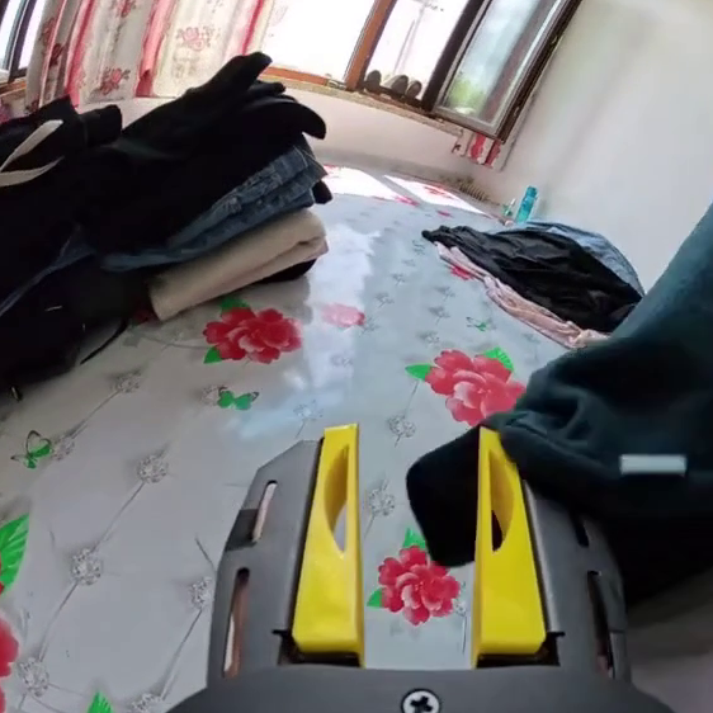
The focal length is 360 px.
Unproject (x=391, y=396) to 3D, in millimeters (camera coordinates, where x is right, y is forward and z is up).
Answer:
(43, 448, -49)

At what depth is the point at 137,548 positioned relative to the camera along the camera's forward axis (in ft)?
0.785

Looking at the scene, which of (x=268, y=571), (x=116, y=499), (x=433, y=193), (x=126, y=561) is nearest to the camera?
(x=268, y=571)

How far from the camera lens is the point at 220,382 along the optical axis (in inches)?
16.03

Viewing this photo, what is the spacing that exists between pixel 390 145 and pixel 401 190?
505 mm

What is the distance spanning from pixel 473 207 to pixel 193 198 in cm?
163.4

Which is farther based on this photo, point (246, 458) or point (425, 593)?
point (246, 458)

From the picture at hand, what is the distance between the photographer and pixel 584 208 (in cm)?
161.7

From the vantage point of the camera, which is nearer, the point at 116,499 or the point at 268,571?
the point at 268,571

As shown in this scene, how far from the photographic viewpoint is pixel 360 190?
1.302m

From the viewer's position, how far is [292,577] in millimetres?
66

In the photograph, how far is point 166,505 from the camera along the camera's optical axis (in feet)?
0.907

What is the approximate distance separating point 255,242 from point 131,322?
201 mm

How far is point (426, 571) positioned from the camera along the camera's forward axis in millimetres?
272

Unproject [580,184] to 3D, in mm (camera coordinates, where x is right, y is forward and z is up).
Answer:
(1142, 1603, 1001)

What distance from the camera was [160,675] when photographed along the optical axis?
16.7 centimetres

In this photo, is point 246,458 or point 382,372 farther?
point 382,372

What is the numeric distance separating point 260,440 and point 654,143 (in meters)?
2.116

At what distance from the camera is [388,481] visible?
1.137 ft

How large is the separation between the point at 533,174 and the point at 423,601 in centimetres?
223.1

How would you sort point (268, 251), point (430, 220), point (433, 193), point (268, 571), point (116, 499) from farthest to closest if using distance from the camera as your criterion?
point (433, 193) > point (430, 220) > point (268, 251) > point (116, 499) > point (268, 571)

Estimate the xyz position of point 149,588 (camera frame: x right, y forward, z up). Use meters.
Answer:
(-0.172, 0.217, -0.165)

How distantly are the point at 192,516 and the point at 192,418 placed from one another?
0.373ft
